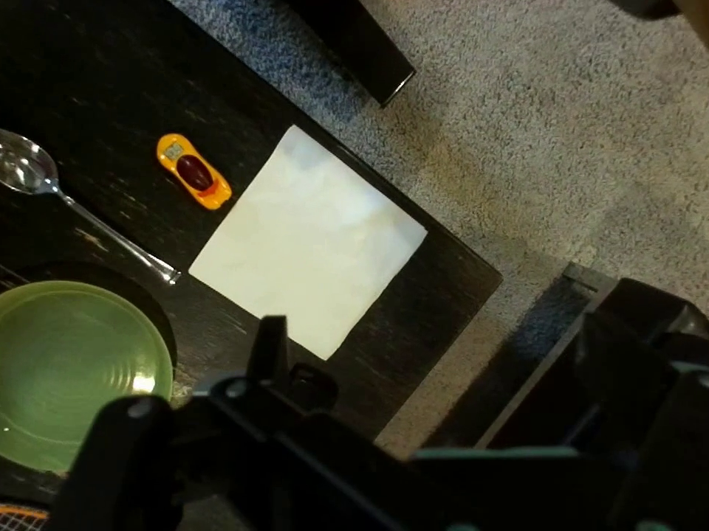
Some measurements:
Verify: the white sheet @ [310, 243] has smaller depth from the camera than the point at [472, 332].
Yes.
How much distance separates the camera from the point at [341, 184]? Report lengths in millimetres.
Somewhere near 502 millimetres.
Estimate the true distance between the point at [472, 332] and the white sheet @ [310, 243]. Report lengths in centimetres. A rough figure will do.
Looks like 59 centimetres.
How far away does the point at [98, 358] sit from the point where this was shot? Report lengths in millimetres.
About 492 millimetres.
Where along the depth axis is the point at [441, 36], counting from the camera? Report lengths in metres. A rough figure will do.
That's 0.88 metres.
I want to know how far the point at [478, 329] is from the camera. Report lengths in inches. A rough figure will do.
Roughly 40 inches.
